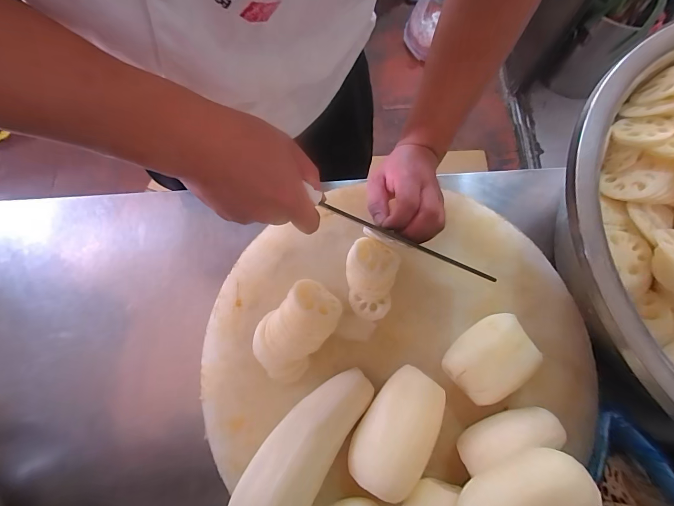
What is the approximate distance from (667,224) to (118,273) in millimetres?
726

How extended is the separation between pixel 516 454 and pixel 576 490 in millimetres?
47

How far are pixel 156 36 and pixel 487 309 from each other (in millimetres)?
436

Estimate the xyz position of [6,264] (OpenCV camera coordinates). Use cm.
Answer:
(-53.5, 2.0, 52.8)

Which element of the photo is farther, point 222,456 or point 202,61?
point 222,456

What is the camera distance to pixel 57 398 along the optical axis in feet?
1.507

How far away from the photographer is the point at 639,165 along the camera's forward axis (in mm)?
375

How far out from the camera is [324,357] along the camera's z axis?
1.308ft

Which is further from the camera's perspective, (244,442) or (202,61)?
(244,442)

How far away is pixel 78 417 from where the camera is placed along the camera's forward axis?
0.449 metres

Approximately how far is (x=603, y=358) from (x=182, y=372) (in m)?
0.537

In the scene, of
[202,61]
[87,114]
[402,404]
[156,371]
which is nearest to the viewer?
[87,114]

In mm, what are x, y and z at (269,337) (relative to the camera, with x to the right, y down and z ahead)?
(-77, 96, 374)

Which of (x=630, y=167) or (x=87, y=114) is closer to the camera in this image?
(x=87, y=114)

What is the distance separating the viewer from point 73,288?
50.1 cm

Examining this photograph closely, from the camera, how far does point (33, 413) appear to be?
1.484 feet

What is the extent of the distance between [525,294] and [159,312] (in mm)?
509

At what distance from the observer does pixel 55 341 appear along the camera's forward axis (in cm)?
48.1

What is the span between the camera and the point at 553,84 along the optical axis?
1.478m

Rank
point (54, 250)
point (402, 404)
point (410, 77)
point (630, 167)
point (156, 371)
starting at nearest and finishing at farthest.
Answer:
point (402, 404)
point (630, 167)
point (156, 371)
point (54, 250)
point (410, 77)

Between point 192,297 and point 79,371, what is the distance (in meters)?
0.185

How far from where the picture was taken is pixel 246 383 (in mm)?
389

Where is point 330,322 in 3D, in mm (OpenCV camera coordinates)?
(-7, 80, 377)
